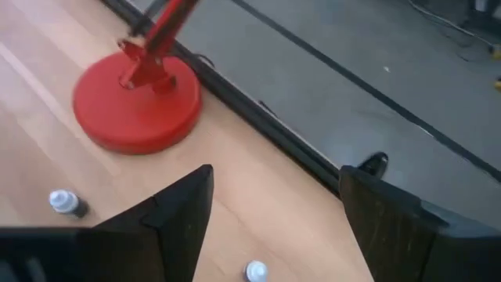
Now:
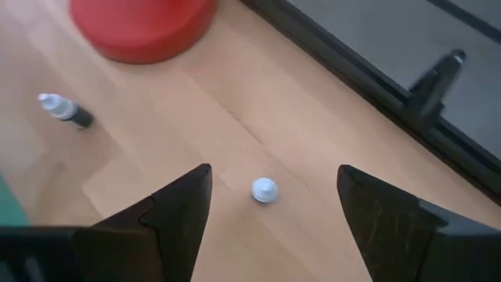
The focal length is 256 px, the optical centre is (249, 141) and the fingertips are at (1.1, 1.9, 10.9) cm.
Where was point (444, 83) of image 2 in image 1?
[379, 174]
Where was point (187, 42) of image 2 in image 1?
[179, 137]
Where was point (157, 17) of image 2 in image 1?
[155, 117]
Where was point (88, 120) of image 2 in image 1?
[85, 209]
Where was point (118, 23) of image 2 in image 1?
[120, 121]
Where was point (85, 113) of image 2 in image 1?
[83, 202]
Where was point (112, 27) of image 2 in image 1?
[114, 124]
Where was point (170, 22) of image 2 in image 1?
[167, 122]
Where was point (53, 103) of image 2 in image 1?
[62, 200]
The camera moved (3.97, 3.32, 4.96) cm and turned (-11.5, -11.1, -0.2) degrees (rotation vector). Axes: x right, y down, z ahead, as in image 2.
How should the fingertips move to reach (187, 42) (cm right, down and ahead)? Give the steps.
Match in image 1: (179, 137)
Lens distortion: small
With the camera's turn undone = (179, 137) rotated by (11.5, 11.1, 0.2) degrees = (229, 85)
Shift in y = 85 - 42 = 43 px
Pixels from centre = 85 - 141 = -56 px
Depth = (focal length * move down - pixels from centre * move ahead) / shift = (256 * 3.32 - (-56) * 4.96) / 43 = (849.92 - (-277.76)) / 43 = 1127.68 / 43 = 26.2 cm
Right of the camera = (x - centre x) * depth / focal length = (187 - 249) * 26.2 / 256 = -6.3 cm
Down from the camera = (y - centre y) * depth / focal length = (42 - 141) * 26.2 / 256 = -10.1 cm
Offset = (right, down, depth) - fingertips = (-6.3, -10.1, 26.2) - (1.1, 1.9, 10.9) = (-7.4, -12.0, 15.3) cm
If I closed now, would that point be between the fingertips? no
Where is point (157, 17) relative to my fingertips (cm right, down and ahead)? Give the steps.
Match in image 1: (155, 117)
Lens distortion: small
With the camera's turn undone = (155, 117) rotated by (11.5, 11.1, 0.2) degrees = (206, 66)
Shift in x = 206 - 157 = 49 px
Pixels from centre = 206 - 249 = -43 px
Depth = (focal length * move right - pixels from centre * move ahead) / shift = (256 * 3.97 - (-43) * 4.96) / 49 = (1016.32 - (-213.28)) / 49 = 1229.6 / 49 = 25.1 cm
Right of the camera ~ -9.1 cm
Down from the camera ~ -12.3 cm
Offset = (right, down, depth) - fingertips = (-9.1, -12.3, 25.1) - (1.1, 1.9, 10.9) = (-10.2, -14.2, 14.2) cm
If I closed now, would that point be between the fingertips? no
